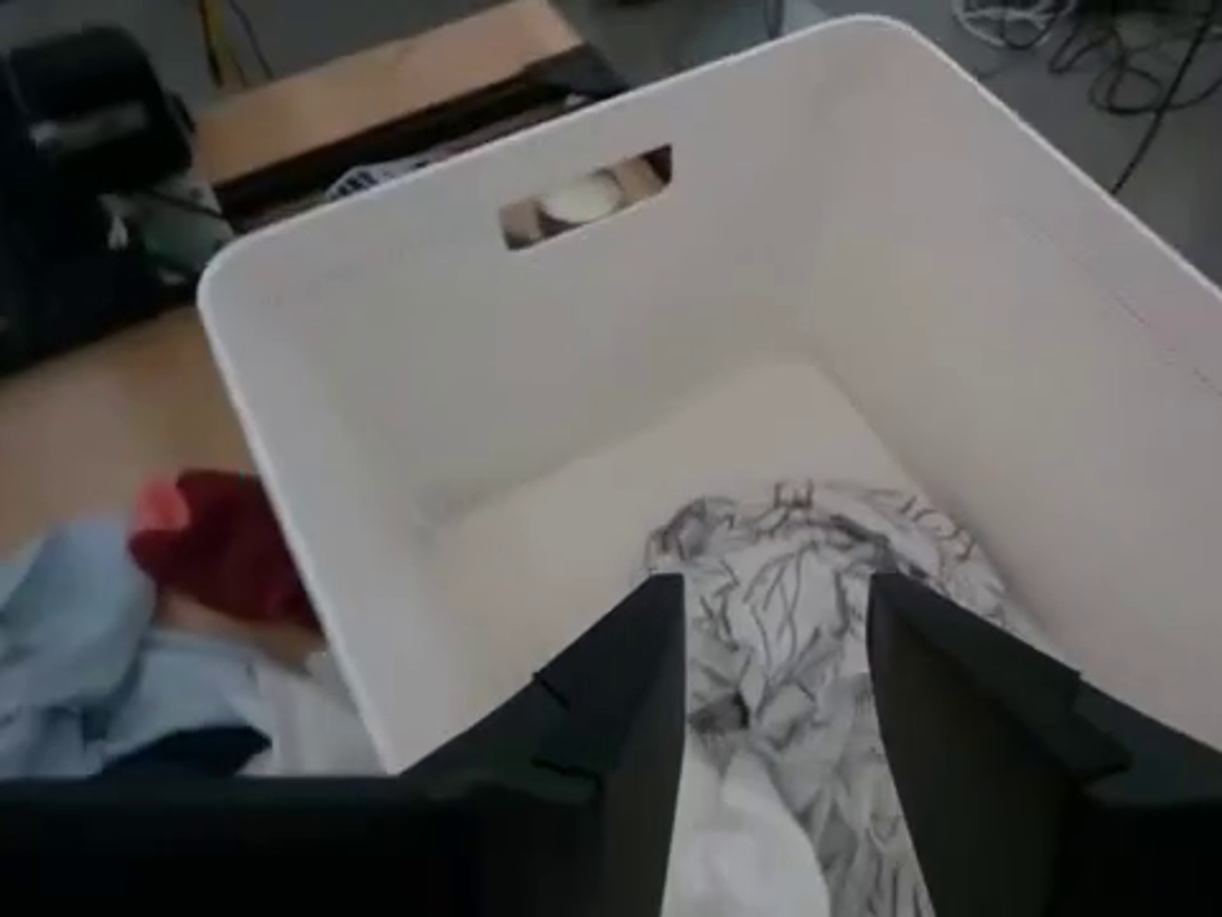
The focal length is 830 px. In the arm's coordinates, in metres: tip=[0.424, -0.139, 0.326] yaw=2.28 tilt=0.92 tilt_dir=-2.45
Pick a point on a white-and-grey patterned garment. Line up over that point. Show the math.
White-and-grey patterned garment: at (808, 599)
Where the gripper would land: (715, 847)
Error right in the picture ≈ 0.043 m
Error up in the picture ≈ 0.102 m
Picture right, in the arm's axes = (cos(yaw), sin(yaw)) = (cos(2.28), sin(2.28)) = (-0.651, 0.759)
Picture up, in the arm's axes = (-sin(yaw), cos(yaw)) = (-0.759, -0.651)
Move = error right × picture right + error up × picture up = 0.043 × (-0.651, 0.759) + 0.102 × (-0.759, -0.651) = (-0.105, -0.034) m
New position = tip + move = (0.424, -0.139) + (-0.105, -0.034) = (0.319, -0.173) m
Distance to move = √((-0.105)² + (-0.034)²) = 0.110 m
Already lined up (within 0.02 m)? 0.110 ≥ 0.02, so no
